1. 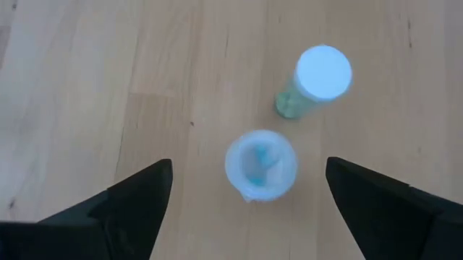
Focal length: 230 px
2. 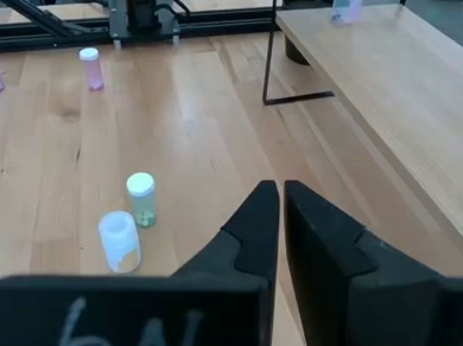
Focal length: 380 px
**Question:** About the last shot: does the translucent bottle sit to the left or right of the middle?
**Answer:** left

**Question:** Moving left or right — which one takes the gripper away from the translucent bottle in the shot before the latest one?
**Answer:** left

